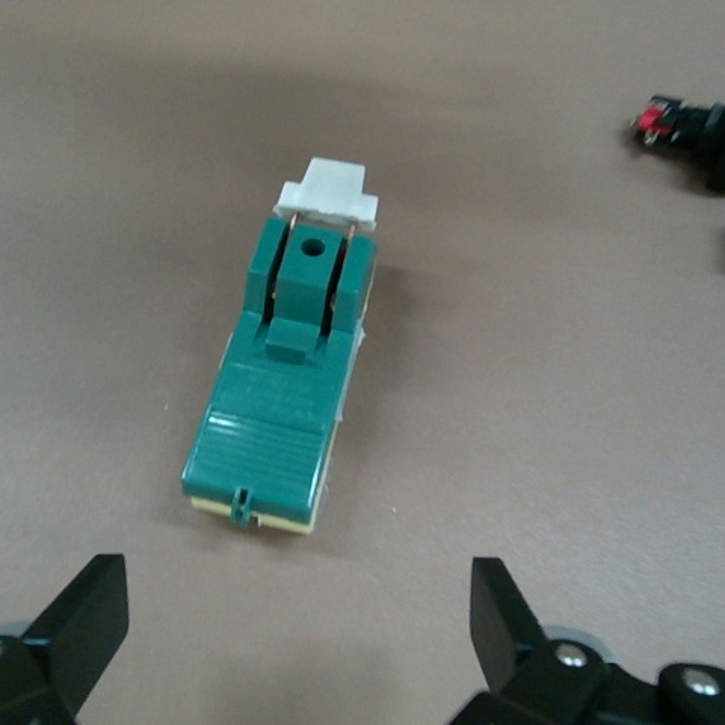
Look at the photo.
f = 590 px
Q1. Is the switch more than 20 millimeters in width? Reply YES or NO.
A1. YES

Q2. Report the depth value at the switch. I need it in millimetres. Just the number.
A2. 198

